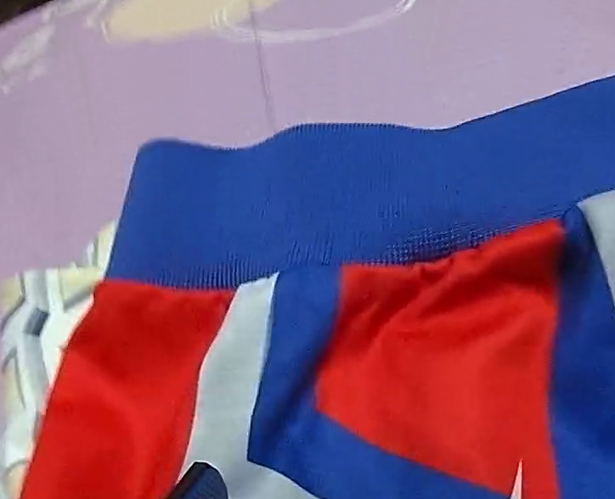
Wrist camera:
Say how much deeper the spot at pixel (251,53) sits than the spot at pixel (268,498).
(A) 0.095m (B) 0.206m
B

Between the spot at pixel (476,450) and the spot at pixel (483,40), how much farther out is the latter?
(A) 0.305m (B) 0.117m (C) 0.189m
C

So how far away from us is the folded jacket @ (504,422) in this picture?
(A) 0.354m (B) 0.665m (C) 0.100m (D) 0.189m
C

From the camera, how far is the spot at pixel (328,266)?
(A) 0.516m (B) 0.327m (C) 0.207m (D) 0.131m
D

